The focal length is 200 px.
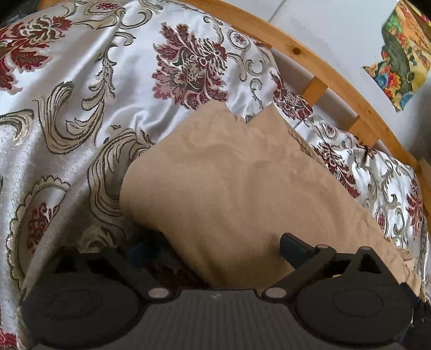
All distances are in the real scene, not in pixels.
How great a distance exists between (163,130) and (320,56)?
0.532m

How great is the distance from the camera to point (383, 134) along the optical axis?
466mm

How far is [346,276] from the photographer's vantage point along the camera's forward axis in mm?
60

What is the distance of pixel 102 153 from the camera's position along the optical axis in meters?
0.135

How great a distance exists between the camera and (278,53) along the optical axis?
423mm

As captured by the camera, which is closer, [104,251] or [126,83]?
[104,251]

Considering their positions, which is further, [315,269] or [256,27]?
[256,27]

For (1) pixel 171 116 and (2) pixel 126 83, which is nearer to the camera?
(2) pixel 126 83

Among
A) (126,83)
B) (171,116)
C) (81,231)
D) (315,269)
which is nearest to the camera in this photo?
(315,269)

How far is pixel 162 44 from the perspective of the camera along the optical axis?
213mm

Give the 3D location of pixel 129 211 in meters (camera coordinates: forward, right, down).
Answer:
(0.132, -0.063, 0.018)

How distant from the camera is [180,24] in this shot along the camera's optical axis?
237mm

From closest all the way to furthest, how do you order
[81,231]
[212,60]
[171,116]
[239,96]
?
[81,231] → [171,116] → [212,60] → [239,96]

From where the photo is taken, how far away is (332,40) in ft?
1.290

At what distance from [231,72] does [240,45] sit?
0.298 ft

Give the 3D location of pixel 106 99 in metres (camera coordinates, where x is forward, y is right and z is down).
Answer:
(0.160, -0.109, -0.085)

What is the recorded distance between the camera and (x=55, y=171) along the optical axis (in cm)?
10.7

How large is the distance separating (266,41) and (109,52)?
40.8 centimetres

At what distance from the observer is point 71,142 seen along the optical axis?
12.4 cm

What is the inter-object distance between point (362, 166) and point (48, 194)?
22.80 inches

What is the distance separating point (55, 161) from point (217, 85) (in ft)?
0.882

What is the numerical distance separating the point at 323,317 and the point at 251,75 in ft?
1.406

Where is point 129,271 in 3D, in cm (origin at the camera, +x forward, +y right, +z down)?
(7.2, -3.7, 3.5)
